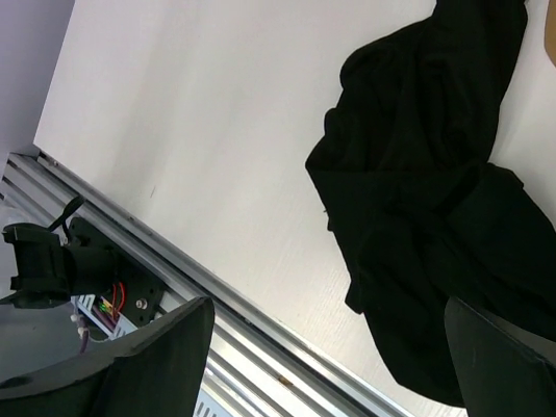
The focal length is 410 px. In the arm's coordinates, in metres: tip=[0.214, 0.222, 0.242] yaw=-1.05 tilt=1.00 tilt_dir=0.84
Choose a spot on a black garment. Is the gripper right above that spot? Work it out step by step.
Black garment: pixel (434, 224)
Going straight down, the gripper lands at: (439, 290)
Gap right in the picture ≈ -0.001 m
Gap up in the picture ≈ 0.051 m
Picture right, in the arm's axes = (cos(yaw), sin(yaw)) = (cos(-1.05), sin(-1.05)) = (0.498, -0.867)
Picture up, in the arm's axes = (-sin(yaw), cos(yaw)) = (0.867, 0.498)
Move = gap right * picture right + gap up * picture up = -0.001 * (0.498, -0.867) + 0.051 * (0.867, 0.498) = (0.044, 0.026) m
Target = tip + move = (0.214, 0.222) + (0.044, 0.026) = (0.258, 0.248) m
Length of the move = sqrt(0.044^2 + 0.026^2) = 0.051 m
Lined up (within 0.02 m)? 0.051 >= 0.02, so no
